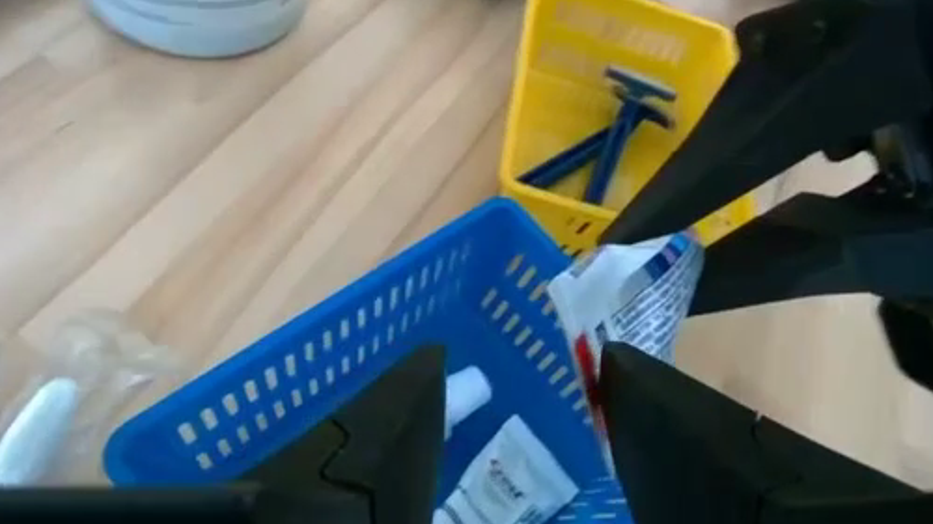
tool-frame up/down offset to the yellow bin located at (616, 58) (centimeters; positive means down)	-5
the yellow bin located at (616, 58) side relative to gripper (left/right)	right
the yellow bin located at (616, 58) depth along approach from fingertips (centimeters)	26
